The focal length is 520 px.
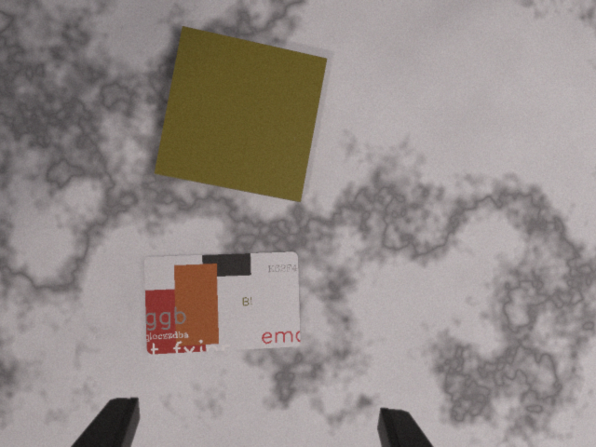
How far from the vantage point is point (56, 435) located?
274mm

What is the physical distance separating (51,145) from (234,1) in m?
0.13

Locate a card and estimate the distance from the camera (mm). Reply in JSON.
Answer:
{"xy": [222, 302], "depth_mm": 289}

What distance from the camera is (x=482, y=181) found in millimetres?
317

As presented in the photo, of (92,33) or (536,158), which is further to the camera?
(536,158)

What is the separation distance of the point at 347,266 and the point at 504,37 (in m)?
0.17

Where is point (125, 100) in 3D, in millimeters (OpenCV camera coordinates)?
(-95, -68, 280)

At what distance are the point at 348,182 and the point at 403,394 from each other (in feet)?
0.42

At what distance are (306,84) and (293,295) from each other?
4.70 inches

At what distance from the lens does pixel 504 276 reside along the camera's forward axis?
1.047 feet

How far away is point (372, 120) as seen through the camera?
0.30 metres

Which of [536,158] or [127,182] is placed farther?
[536,158]

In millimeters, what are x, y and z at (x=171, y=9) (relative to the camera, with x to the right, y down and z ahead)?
(-70, -119, 285)

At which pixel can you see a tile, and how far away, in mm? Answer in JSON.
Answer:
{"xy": [240, 115], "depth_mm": 286}

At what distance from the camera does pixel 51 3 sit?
274mm

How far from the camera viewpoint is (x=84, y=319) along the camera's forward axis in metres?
0.28

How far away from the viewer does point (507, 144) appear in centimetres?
32.0

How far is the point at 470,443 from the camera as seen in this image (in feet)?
1.03
